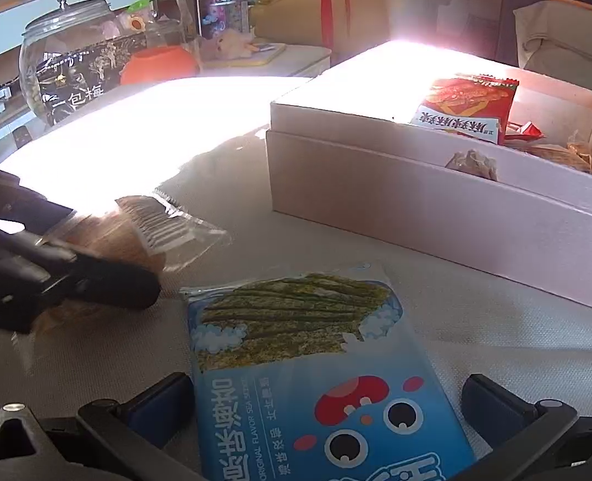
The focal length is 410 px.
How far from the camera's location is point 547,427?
0.220ft

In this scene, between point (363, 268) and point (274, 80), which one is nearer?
point (363, 268)

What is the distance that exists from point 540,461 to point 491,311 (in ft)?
0.414

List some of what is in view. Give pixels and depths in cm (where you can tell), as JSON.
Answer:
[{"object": "blue seaweed snack pack", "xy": [317, 371], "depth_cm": 14.1}, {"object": "red snack bag", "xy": [469, 107], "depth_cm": 23.3}, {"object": "glass jar", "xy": [66, 59]}, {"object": "open pink box", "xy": [458, 207], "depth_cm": 18.4}]

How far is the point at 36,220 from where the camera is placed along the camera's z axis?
0.173 m

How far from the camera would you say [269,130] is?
0.217 m

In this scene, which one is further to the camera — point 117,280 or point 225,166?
point 225,166

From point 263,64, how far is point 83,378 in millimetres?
1012

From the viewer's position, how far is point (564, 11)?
1.182 m

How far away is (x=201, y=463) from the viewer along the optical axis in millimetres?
115

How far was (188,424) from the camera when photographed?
0.440 ft

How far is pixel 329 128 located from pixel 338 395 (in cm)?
12.7

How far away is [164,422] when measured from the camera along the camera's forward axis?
0.370ft

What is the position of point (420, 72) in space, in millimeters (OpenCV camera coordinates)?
(106, -151, 330)

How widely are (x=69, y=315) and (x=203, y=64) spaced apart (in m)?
0.980

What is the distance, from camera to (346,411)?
0.420 ft

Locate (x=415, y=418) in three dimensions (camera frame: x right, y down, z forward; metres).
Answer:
(0.040, 0.060, 0.125)
